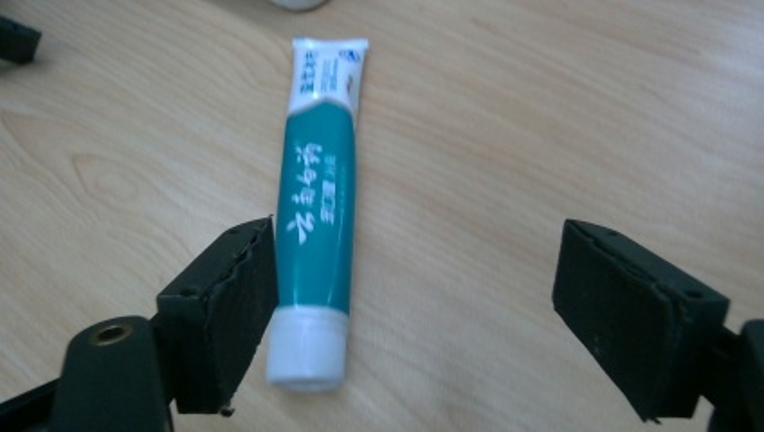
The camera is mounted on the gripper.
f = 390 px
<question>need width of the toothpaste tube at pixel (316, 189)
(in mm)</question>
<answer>31 mm.</answer>
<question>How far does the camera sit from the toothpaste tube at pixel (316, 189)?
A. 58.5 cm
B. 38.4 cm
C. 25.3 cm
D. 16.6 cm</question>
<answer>D. 16.6 cm</answer>
